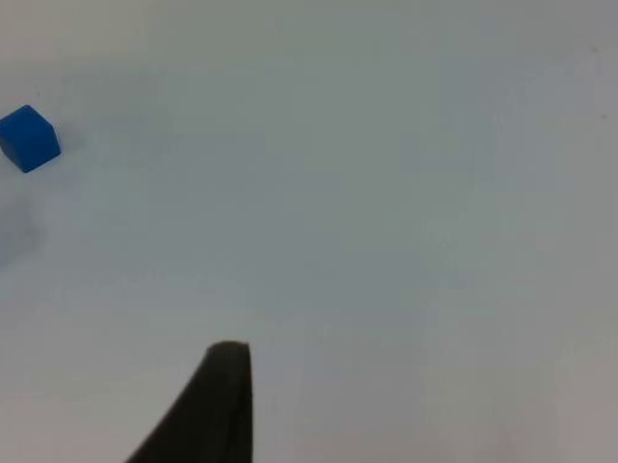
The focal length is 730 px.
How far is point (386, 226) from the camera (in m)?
0.484
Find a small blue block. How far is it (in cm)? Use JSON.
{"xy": [27, 139], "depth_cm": 49.7}
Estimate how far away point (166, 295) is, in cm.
45.0
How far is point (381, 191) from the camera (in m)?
0.502
